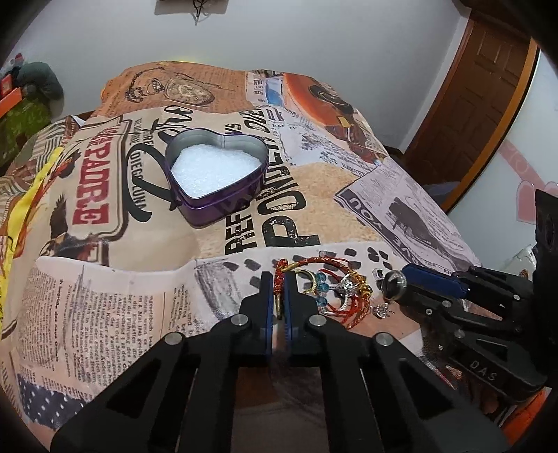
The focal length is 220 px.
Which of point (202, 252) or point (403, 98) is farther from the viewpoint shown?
point (403, 98)

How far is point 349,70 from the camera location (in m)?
1.187

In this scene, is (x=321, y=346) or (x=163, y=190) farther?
(x=163, y=190)

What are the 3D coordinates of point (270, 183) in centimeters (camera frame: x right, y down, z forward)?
(-0.9, -4.2, 21.6)

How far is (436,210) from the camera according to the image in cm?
29.9

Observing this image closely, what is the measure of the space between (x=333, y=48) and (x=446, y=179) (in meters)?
1.405

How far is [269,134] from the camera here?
0.290 m

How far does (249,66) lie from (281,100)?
809mm

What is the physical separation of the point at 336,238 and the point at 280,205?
0.052 metres

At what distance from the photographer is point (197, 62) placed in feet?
3.045

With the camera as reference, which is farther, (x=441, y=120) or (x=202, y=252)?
(x=441, y=120)

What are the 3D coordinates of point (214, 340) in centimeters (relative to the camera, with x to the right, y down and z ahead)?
(-2.3, 4.1, 6.5)

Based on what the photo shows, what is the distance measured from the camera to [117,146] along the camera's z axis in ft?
0.614

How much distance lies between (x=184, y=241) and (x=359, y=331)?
143 millimetres

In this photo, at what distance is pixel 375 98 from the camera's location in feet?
4.632

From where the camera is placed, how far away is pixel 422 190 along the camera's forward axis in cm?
33.0

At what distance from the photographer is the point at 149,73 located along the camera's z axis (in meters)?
0.356
